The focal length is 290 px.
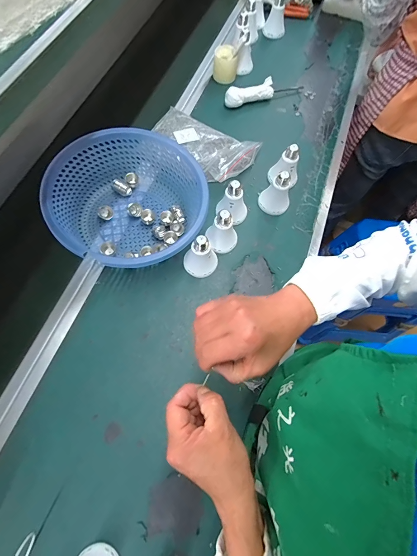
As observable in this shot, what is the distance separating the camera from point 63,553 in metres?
0.394

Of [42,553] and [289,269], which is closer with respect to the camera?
[42,553]

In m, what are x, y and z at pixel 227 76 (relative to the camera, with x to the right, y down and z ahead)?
(0.051, -0.533, 0.772)

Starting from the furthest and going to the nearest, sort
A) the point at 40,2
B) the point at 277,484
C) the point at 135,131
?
the point at 135,131, the point at 277,484, the point at 40,2

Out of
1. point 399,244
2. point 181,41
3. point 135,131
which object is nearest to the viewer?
point 399,244

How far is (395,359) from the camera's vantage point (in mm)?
202

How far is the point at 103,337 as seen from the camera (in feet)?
1.659

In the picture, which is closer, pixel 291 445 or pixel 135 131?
pixel 291 445

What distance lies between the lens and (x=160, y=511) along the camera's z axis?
0.419 m

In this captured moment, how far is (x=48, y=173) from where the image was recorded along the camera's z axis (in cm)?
49.6

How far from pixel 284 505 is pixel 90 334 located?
38.9 cm

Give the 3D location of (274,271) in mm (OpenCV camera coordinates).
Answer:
(129, -13, 573)

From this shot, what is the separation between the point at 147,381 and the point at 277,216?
0.415 m

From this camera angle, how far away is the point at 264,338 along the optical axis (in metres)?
0.261

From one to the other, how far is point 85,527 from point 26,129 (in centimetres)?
75.6

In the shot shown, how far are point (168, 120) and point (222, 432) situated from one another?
651mm

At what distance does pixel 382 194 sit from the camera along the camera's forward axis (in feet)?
3.354

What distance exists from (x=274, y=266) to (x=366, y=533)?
1.449 ft

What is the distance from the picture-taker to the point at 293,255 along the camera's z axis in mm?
591

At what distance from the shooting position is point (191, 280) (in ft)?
1.819

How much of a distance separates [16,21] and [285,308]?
0.953ft

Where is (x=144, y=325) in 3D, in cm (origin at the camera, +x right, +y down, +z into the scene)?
(-11.5, 8.5, 52.0)

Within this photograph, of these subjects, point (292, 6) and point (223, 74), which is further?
point (292, 6)
